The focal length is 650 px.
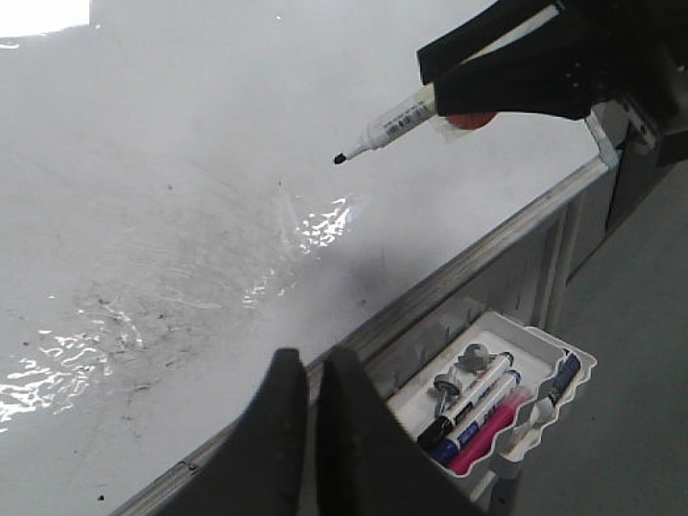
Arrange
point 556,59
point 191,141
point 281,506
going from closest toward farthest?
1. point 281,506
2. point 556,59
3. point 191,141

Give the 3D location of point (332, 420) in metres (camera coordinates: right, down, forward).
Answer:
(-0.002, 0.022, 0.092)

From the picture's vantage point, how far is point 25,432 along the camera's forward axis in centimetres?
27.2

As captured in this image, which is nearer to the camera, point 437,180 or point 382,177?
point 382,177

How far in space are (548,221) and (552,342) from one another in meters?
0.150

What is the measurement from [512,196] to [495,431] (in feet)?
0.645

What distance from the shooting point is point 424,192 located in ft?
1.572

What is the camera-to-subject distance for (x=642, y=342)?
1.873 m

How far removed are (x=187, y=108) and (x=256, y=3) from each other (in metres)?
0.104

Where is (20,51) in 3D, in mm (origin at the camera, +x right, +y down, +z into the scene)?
(-158, -100, 305)

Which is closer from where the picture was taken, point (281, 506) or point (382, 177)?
point (281, 506)

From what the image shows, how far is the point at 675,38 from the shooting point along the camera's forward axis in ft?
0.930

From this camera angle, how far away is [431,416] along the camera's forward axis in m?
0.580

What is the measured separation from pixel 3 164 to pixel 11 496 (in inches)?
5.60

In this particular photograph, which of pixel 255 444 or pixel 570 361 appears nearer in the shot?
pixel 255 444

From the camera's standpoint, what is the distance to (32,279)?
288mm

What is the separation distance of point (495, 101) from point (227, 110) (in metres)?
0.158

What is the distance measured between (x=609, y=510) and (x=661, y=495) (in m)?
0.128

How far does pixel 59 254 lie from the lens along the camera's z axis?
29.8 centimetres

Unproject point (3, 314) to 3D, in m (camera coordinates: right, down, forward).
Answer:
(-0.147, 0.024, 0.277)

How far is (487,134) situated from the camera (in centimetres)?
55.1

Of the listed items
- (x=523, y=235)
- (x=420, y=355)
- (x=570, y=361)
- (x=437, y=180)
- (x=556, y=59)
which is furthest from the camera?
(x=570, y=361)

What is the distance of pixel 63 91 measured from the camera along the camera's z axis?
316 millimetres
